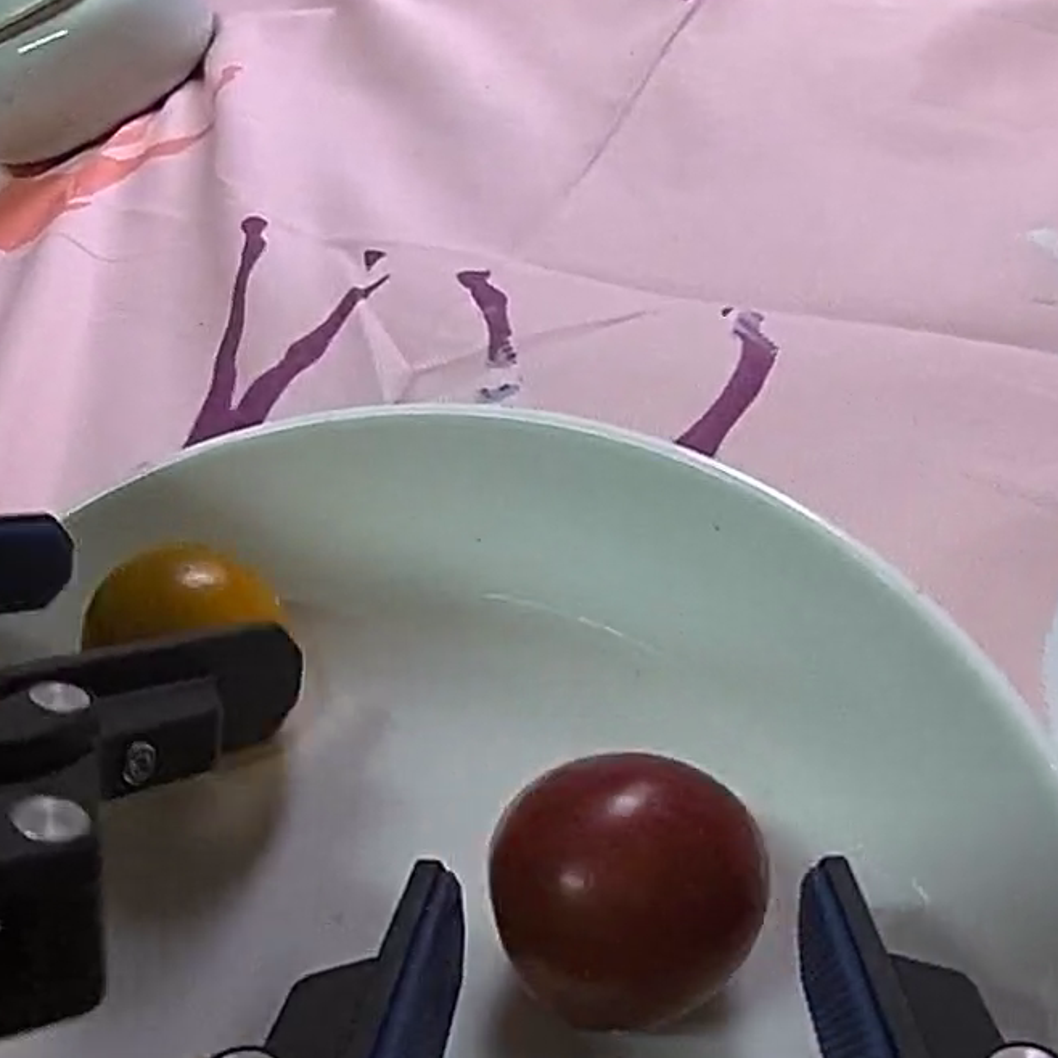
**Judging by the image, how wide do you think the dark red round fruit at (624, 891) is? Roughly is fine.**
4 cm.

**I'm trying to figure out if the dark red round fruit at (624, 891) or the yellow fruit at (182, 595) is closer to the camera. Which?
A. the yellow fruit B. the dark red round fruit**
B

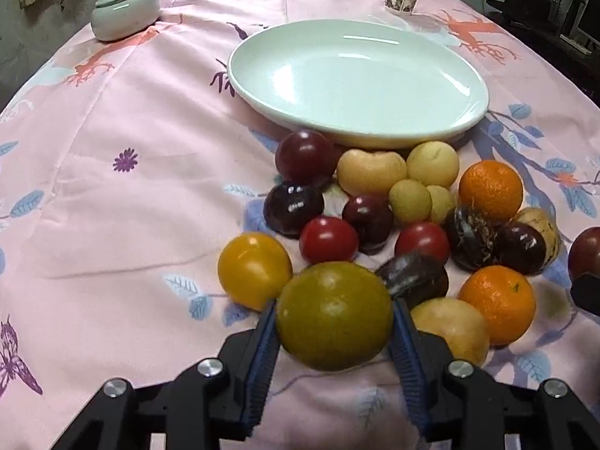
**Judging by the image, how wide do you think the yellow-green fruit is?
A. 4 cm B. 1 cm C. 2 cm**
A

